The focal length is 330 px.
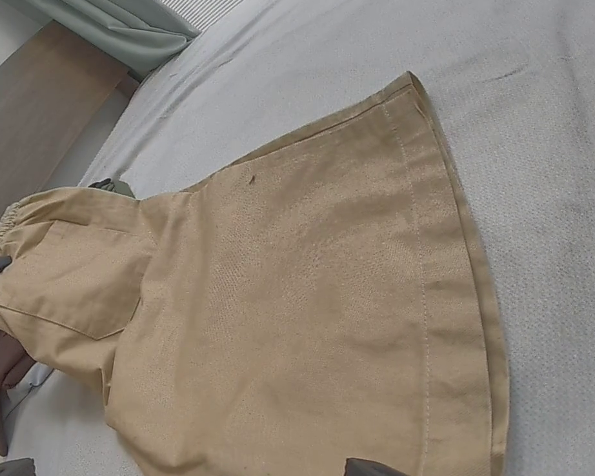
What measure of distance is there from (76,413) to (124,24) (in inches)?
51.51

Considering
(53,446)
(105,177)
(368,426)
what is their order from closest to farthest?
(368,426), (53,446), (105,177)

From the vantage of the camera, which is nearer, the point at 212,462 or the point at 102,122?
the point at 212,462

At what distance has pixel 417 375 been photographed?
12.6cm

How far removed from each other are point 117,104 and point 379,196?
132.5 centimetres

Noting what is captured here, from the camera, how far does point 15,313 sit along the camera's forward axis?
0.216 metres

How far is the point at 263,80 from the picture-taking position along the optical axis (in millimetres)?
422

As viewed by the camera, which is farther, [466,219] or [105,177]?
[105,177]

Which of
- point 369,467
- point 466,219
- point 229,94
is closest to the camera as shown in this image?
point 369,467

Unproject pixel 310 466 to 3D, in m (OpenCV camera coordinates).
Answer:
(0.010, 0.088, 0.116)

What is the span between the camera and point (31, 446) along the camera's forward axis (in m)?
0.253

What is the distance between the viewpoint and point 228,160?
346 millimetres

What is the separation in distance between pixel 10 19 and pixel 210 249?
1467mm

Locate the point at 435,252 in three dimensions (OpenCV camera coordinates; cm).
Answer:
(6.3, 0.5, 15.6)

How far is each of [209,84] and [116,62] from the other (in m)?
0.956

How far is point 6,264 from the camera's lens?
0.821ft

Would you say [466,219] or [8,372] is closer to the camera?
[466,219]

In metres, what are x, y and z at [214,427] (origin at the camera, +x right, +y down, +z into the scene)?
(-0.038, 0.095, 0.149)

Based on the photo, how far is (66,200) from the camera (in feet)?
1.009

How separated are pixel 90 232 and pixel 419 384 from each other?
0.323 metres

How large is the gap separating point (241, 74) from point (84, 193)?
0.992 feet

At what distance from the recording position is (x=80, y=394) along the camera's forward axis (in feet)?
0.850

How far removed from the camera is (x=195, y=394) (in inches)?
6.76
